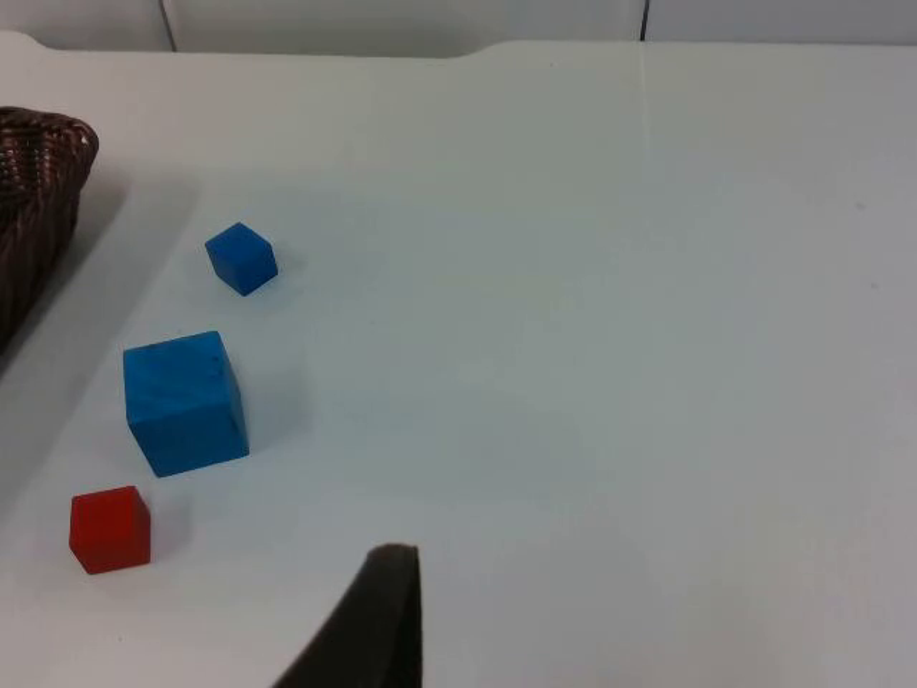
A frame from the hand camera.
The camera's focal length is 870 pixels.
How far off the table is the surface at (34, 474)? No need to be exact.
0 mm
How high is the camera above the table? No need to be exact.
385 mm
